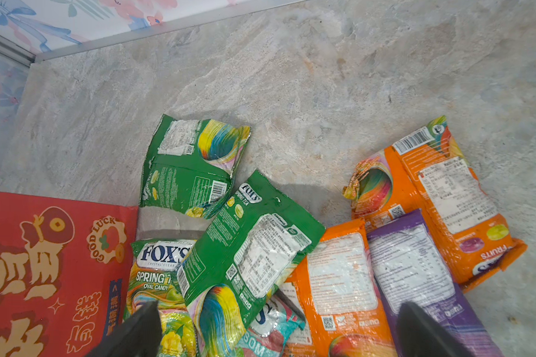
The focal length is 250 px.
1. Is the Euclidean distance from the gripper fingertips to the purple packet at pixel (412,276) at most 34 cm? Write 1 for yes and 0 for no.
1
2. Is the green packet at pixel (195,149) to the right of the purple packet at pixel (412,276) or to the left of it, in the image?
Left.
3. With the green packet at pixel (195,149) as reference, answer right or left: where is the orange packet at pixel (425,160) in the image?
Right.
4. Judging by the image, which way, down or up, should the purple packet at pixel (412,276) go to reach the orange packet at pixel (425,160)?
Up.
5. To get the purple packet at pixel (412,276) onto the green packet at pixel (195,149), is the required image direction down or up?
Up.
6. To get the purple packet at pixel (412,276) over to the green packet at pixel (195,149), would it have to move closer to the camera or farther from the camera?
Farther.
